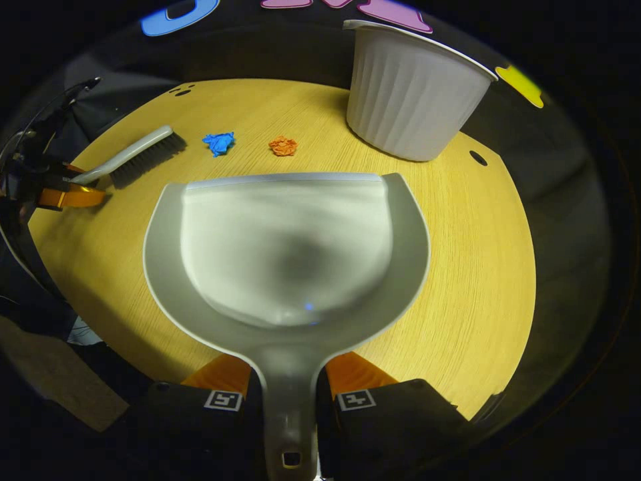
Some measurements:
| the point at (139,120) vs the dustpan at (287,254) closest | the dustpan at (287,254) |
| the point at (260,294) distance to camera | 152 millimetres |
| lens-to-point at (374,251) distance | 167 millimetres |
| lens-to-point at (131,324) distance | 147 millimetres |
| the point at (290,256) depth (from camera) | 164 millimetres |
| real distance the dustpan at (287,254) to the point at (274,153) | 195 millimetres |
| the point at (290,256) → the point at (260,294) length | 40 millimetres |
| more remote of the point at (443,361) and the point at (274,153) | the point at (274,153) |
